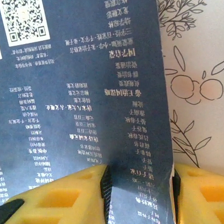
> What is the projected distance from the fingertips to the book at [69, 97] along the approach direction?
Roughly 1.6 cm
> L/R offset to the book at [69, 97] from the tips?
Left 3.1 cm
